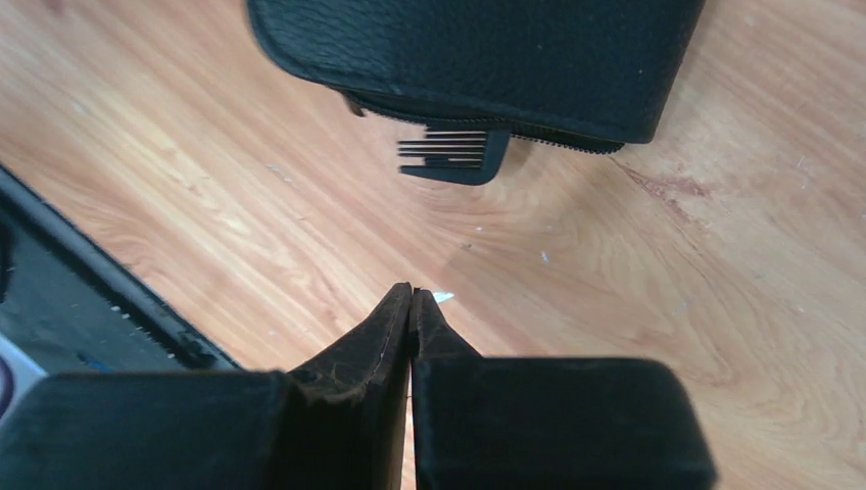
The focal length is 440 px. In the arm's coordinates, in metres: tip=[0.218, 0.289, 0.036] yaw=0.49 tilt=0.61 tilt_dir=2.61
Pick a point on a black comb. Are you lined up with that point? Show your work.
Black comb: pixel (455, 158)
Going straight down, the gripper lands at: (435, 268)
Offset right in the image ≈ 0.011 m
Offset up in the image ≈ 0.045 m
Image right, in the arm's axes = (cos(yaw), sin(yaw)) = (cos(0.49), sin(0.49)) = (0.882, 0.471)
Image up, in the arm's axes = (-sin(yaw), cos(yaw)) = (-0.471, 0.882)
Move = offset right × image right + offset up × image up = 0.011 × (0.882, 0.471) + 0.045 × (-0.471, 0.882) = (-0.011, 0.045) m
New position = tip + move = (0.218, 0.289) + (-0.011, 0.045) = (0.207, 0.334) m
Distance to move = √((-0.011)² + 0.045²) = 0.046 m
Lined up (within 0.02 m)? 0.046 ≥ 0.02, so no
